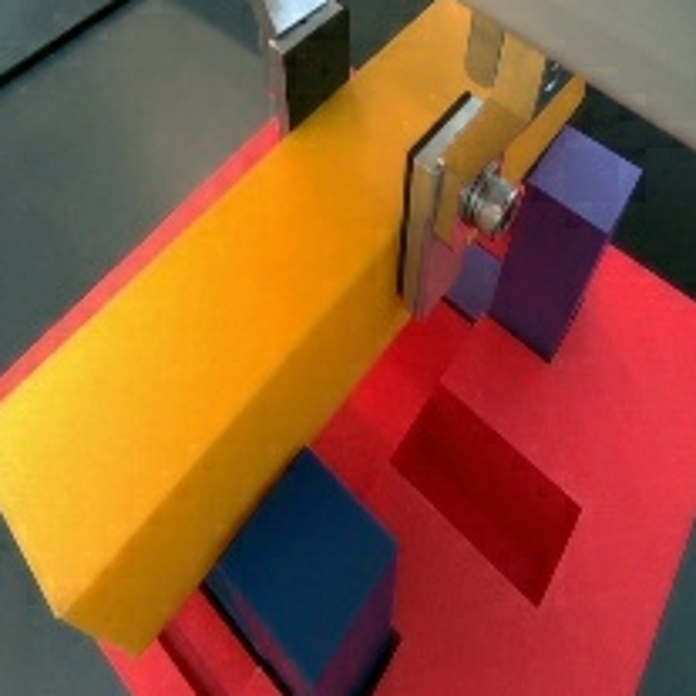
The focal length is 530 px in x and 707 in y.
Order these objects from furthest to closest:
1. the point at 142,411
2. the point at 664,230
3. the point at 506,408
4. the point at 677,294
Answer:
the point at 664,230 > the point at 677,294 > the point at 506,408 > the point at 142,411

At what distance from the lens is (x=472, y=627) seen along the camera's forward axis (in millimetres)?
170

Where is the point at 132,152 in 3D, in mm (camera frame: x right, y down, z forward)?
(-143, -97, 342)

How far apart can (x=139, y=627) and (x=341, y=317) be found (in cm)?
6.4

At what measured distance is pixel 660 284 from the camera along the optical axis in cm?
23.3

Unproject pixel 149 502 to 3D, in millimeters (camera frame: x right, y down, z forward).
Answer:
(-35, 20, 91)

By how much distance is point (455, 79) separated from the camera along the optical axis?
143 mm

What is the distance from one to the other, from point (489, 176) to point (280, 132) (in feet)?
0.200

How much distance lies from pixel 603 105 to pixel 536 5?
264 millimetres

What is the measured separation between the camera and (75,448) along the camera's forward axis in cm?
9.4

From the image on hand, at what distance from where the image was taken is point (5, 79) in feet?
1.223

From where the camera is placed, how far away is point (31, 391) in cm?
9.8

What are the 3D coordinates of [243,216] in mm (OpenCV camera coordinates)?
(-24, -22, 118)

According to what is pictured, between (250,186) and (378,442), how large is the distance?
11.0cm

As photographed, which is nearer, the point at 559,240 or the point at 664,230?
the point at 559,240

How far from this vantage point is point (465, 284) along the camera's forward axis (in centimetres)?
24.4

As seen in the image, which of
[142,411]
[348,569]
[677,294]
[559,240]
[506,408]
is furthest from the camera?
[677,294]

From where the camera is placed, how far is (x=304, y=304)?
11.0cm

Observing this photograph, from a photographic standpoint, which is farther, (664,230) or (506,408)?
(664,230)

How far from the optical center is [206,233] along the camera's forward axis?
0.116 meters

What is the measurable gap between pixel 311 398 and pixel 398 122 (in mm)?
58

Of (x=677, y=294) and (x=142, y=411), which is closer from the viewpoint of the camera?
(x=142, y=411)

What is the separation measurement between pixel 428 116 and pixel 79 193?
0.887 ft
